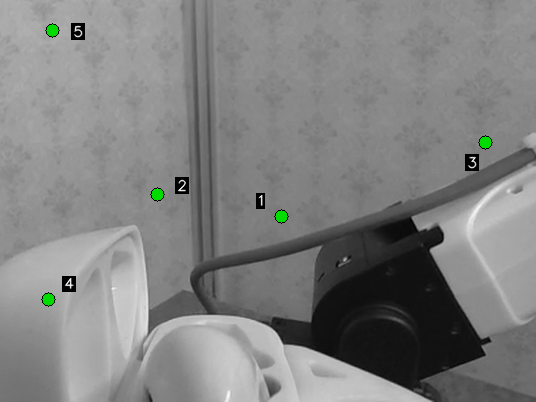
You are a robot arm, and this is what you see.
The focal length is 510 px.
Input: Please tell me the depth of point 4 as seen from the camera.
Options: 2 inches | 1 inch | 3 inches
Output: 2 inches
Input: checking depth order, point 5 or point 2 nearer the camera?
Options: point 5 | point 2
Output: point 5
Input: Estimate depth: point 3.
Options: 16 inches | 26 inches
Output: 26 inches
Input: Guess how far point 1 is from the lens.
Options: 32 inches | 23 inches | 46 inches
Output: 32 inches
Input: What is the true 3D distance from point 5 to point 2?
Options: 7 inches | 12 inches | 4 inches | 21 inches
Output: 12 inches
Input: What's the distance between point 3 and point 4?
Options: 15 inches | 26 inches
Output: 26 inches
